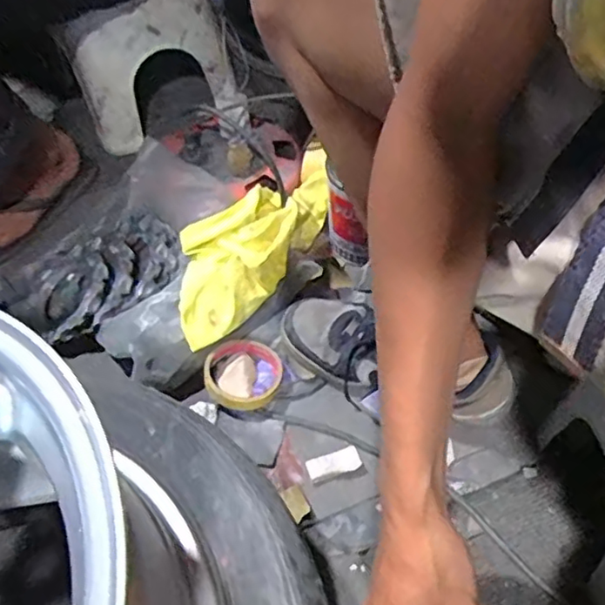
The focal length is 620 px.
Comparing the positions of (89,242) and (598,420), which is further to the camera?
(89,242)

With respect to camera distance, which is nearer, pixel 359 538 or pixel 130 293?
pixel 359 538

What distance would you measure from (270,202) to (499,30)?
46.9 cm

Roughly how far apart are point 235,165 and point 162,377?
0.278m

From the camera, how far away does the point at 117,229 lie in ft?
2.662

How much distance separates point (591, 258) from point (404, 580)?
0.718 feet

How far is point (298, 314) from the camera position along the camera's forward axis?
2.334 feet

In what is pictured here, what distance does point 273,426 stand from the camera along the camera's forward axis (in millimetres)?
682

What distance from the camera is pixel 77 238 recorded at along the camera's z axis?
0.820 metres

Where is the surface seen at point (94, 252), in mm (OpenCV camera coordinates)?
(-256, -62, 792)

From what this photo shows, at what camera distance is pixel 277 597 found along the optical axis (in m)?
0.416

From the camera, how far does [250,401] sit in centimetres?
67.6

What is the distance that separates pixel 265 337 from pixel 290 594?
0.375 metres

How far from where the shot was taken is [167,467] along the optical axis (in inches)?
18.96

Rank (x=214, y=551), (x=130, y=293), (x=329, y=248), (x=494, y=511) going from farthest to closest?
(x=329, y=248)
(x=130, y=293)
(x=494, y=511)
(x=214, y=551)

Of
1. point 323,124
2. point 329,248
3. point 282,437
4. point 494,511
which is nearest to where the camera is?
point 323,124

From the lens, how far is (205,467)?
18.95 inches

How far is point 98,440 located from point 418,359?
7.28 inches

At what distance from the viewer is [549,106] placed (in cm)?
36.9

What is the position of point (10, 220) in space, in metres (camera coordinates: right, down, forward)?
(-0.377, -0.105, 0.839)

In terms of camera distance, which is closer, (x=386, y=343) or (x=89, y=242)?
(x=386, y=343)

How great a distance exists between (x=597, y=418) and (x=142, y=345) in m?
0.463

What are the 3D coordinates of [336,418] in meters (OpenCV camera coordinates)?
(0.038, 0.128, 0.682)
